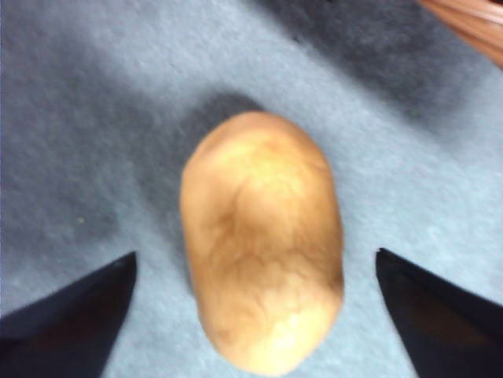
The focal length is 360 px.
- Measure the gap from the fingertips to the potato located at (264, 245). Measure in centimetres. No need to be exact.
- Approximately 3 centimetres.
